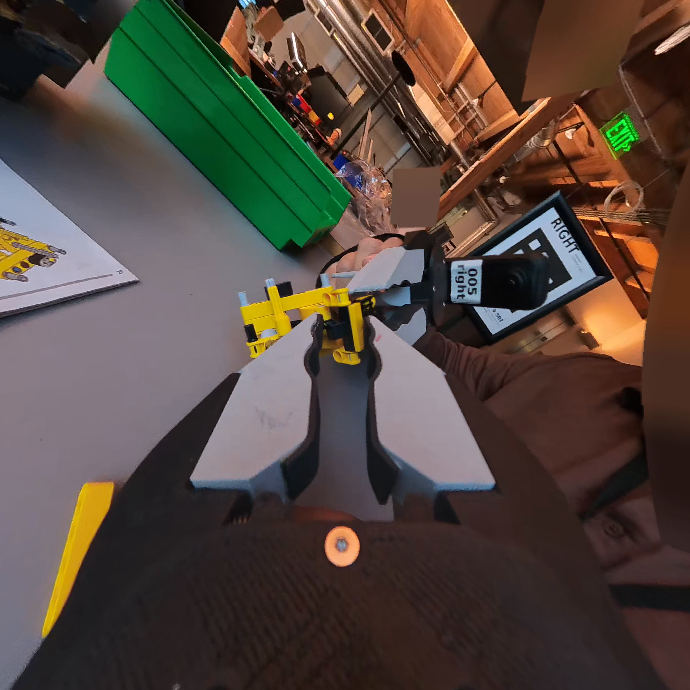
Say which is nearer to the lens: point (322,185) or point (568,162).
Of point (322,185) and point (568,162), the camera is closer to point (322,185).

Which has the lower depth value, point (341,379) or point (88,278)?
Comparing how far point (341,379) and point (88,278) are from the camera, the nearer is point (88,278).

Identify the one closer to the camera: point (255,291) or point (5,512).
From the camera's viewpoint, the closer of point (255,291) and point (5,512) is point (5,512).

depth from camera for point (60,567)
Measured from the camera, point (60,567) is 0.087 m away.

Measure point (5,512) to point (60,567), straight line.
The direct distance between point (5,512) and point (60,567) works out to 0.024 m.

